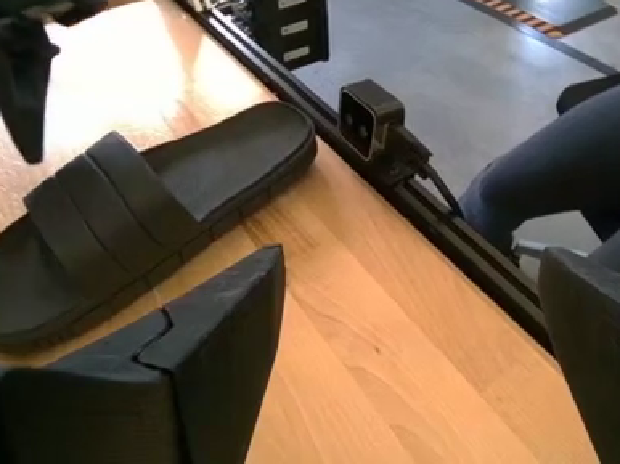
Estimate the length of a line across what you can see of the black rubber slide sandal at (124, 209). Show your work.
Physical size ~ 9.1 cm
Opposite edges: (83, 153), (171, 274)
Size in pixels = sqrt((171 - 83)**2 + (274 - 153)**2) = 150 px
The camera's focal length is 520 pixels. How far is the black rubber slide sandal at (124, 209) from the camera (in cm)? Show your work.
Distance = focal length * physical size / size in pixels = 520 * 9.1 / 150 = 31.5 cm
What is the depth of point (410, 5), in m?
2.466
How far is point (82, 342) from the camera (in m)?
0.289
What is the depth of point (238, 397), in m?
0.078
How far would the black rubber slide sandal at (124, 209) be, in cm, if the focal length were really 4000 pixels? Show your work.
Distance = focal length * physical size / size in pixels = 4000 * 9.1 / 150 = 242.7 cm
